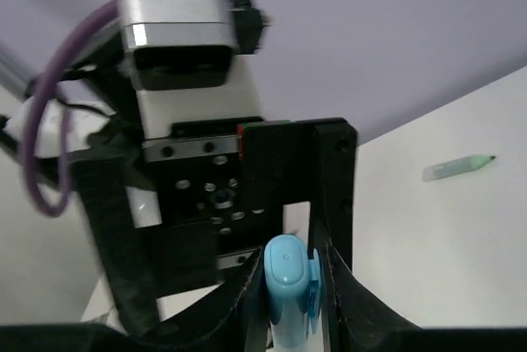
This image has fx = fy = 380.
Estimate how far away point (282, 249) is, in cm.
12.5
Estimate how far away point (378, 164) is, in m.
0.67
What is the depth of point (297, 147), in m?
0.20
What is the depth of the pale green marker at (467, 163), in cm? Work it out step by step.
Real span ≈ 10.6 cm
Endpoints: (422, 175), (495, 157)
Apparent span = √((495 - 422)² + (175 - 157)²) = 75 px
Distance from the camera = focal length × real span / apparent span = 380 × 10.6 / 75 = 53.7 cm
